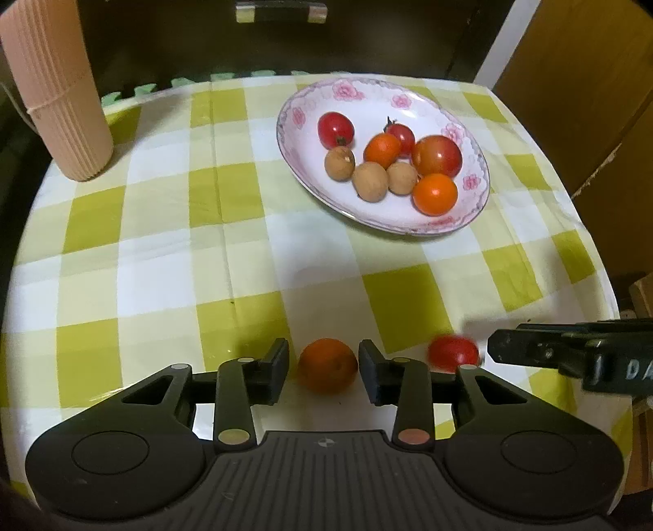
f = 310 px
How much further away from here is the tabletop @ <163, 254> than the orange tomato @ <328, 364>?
My estimate is 4.2 cm.

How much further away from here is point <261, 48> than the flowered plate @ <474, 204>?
My estimate is 4.5 cm.

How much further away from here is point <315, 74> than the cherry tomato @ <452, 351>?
My estimate is 13.3 cm.

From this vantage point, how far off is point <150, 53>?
22.0 cm, roughly.

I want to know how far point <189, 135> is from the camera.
23.3 cm from the camera.

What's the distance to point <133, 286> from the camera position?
The camera is 17.3 cm from point <133, 286>.

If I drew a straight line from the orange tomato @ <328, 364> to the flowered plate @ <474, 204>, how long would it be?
16.7 cm

